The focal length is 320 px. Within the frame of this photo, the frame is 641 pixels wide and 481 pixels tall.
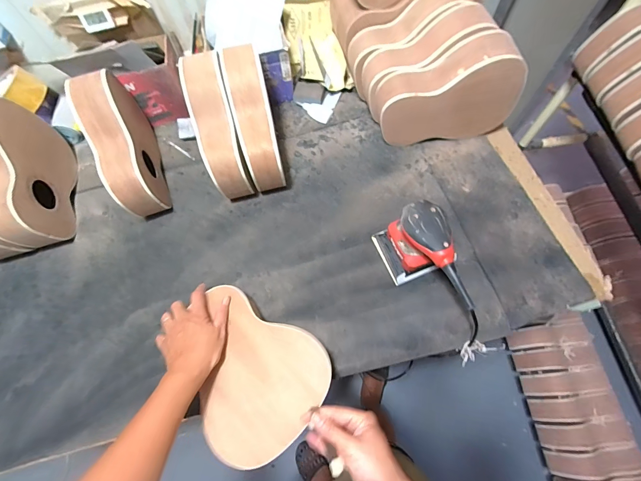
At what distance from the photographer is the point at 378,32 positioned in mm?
670

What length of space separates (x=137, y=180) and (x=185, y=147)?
9.02 inches

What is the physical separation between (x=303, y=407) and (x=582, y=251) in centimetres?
58.6

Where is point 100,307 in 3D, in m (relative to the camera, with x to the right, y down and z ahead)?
(-0.424, 0.130, 0.624)

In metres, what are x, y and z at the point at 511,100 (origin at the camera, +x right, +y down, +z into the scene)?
(0.377, -0.275, 0.637)

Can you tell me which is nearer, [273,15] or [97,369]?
[97,369]

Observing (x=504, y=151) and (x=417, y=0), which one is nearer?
(x=417, y=0)

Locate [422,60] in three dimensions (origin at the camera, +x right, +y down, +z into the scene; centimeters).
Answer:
(19.1, -33.7, 60.7)

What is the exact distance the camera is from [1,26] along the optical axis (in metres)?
0.641

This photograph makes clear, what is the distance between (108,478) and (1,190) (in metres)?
0.526

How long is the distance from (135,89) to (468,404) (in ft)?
4.866

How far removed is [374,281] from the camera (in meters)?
0.620

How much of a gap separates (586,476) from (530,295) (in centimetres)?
79.6

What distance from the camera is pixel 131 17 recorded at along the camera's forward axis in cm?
67.2

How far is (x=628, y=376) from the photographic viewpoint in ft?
3.867

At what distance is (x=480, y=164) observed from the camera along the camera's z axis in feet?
2.316

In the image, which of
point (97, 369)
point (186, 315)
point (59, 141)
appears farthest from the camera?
point (59, 141)

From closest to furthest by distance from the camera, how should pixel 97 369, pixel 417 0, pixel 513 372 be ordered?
pixel 97 369 < pixel 417 0 < pixel 513 372

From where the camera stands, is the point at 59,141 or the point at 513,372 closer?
the point at 59,141

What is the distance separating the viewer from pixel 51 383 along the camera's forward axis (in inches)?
22.37

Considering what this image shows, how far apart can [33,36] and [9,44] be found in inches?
1.91

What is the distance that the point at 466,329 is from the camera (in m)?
0.568

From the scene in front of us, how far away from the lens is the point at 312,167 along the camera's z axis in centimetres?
72.5
